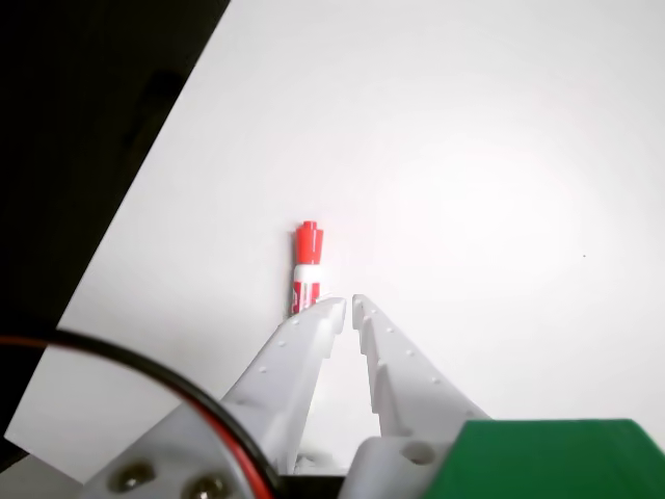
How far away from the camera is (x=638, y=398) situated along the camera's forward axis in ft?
0.808

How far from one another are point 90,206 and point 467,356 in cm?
27.4

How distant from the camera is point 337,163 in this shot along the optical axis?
0.246 meters

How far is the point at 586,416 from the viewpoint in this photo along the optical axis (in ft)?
0.810

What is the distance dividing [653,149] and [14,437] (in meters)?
0.493

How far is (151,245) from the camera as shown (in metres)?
0.245

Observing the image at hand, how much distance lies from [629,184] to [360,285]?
20.2 centimetres

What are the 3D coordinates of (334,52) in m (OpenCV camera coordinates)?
(0.002, -0.138, 0.247)

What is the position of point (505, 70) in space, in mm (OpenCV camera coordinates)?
(121, -128, 250)

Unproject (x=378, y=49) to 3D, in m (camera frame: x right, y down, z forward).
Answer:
(0.033, -0.141, 0.248)

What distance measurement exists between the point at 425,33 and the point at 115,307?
28.2 centimetres

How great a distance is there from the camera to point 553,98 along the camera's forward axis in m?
0.251

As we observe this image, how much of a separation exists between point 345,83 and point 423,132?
0.063 meters

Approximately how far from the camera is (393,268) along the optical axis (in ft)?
0.805

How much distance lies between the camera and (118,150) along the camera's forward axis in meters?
0.245

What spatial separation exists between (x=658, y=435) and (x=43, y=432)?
1.407 feet

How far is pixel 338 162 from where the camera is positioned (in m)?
0.246

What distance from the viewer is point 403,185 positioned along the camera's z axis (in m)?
0.246
